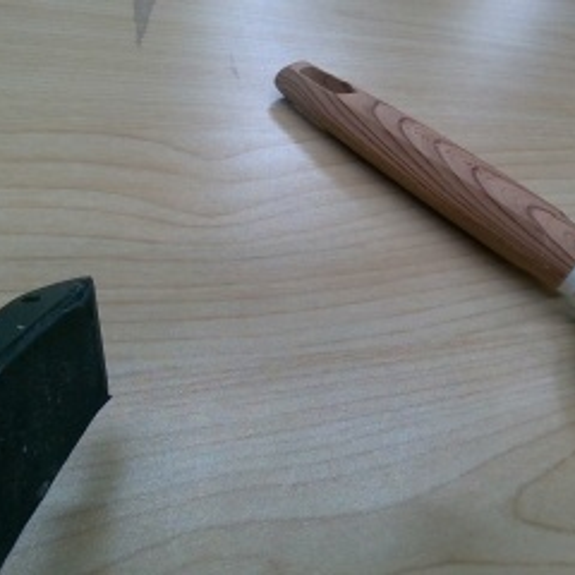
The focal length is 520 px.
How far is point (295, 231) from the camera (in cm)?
15.2
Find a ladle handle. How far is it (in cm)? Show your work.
Location: (439, 173)
Edge pixels: (415, 198), (452, 142)
Apparent size = √((452 - 415)² + (198 - 142)²) = 67 px
Real size ≈ 2.0 cm
Distance from the camera = focal length × real size / apparent size = 520 × 2.0 / 67 = 15.5 cm
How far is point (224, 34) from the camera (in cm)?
21.2
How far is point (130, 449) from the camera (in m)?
0.11
